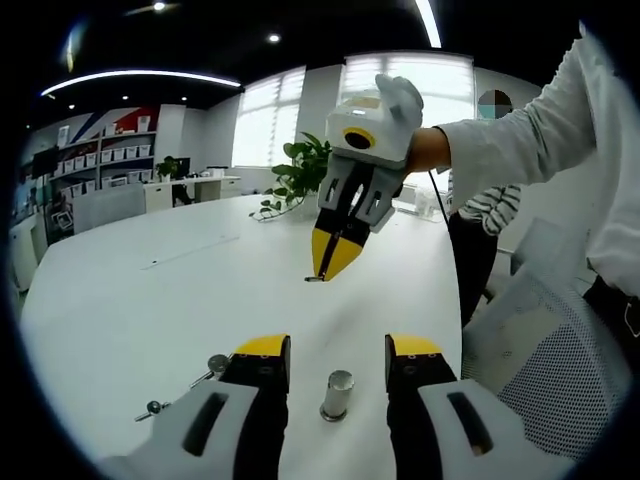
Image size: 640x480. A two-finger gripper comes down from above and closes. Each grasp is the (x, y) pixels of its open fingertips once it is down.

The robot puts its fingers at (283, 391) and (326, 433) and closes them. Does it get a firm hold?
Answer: No

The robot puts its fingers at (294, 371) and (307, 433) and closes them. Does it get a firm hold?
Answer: No

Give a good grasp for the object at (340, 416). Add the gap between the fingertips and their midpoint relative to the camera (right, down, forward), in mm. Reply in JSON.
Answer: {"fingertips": [[318, 399], [354, 397]], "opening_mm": 30, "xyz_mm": [2, 128, 141]}

